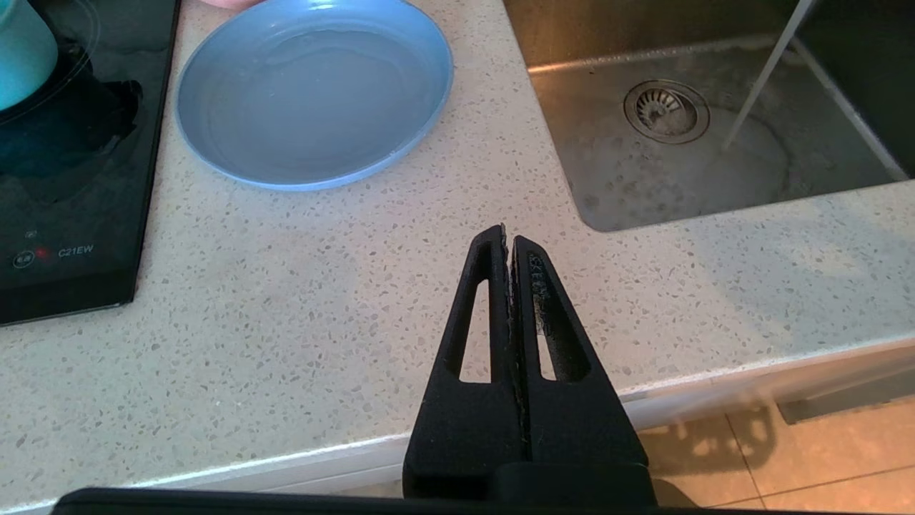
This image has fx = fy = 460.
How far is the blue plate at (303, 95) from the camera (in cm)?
33.9
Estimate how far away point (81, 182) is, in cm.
32.9
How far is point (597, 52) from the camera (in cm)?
65.1
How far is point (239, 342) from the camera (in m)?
0.272
